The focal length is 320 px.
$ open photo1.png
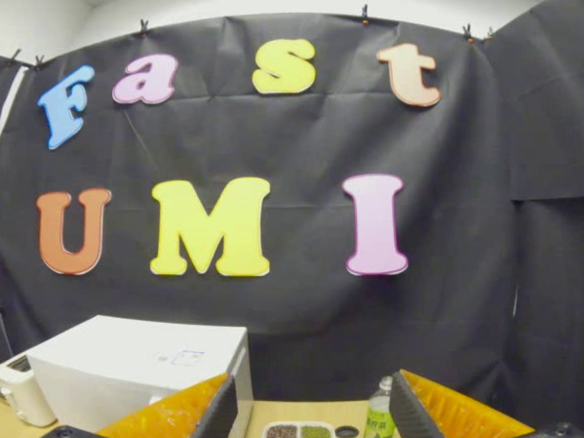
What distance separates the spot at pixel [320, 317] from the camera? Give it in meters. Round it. 0.82
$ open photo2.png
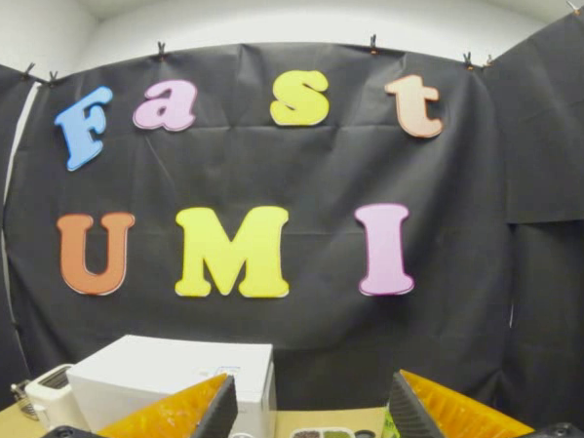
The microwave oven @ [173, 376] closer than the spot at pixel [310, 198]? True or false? true
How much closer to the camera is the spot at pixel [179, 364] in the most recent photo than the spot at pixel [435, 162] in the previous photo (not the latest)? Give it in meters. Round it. 0.28
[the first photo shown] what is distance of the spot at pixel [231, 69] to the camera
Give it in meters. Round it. 0.90
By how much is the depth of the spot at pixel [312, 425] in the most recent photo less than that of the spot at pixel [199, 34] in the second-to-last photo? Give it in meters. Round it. 0.28
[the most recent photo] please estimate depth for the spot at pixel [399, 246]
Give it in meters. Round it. 0.91
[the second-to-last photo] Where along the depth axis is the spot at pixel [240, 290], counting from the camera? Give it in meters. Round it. 0.84
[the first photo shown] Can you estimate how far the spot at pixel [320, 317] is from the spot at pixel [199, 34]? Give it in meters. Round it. 1.16
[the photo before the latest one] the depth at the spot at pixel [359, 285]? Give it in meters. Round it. 0.82
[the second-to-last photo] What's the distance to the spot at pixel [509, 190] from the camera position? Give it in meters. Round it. 0.80
